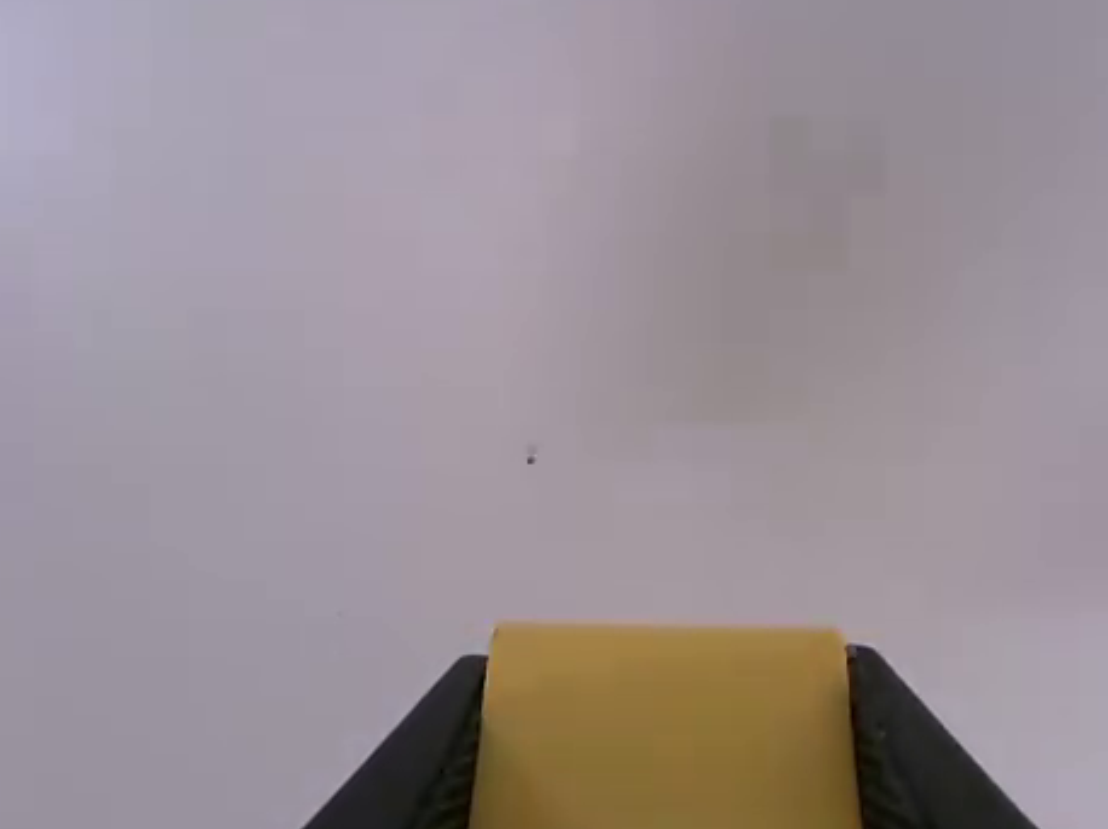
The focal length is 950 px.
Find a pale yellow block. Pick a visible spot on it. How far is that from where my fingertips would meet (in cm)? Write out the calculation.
Where the fingertips would meet: pixel (663, 706), depth: about 9.5 cm
Pale yellow block: pixel (635, 740), depth: about 8.2 cm
Ahead = object depth - fingertip depth = 8.2 - 9.5 = -1.3 cm
Right of the fingertips: about -0.3 cm
Down from the fingertips: about -0.2 cm
Total distance = sqrt(ahead^2 + right^2 + down^2) = sqrt((-1.3)^2 + (-0.3)^2 + (-0.2)^2) = 1.3 cm
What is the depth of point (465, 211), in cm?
17.0
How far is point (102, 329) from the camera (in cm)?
18.1
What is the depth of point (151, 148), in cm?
17.1
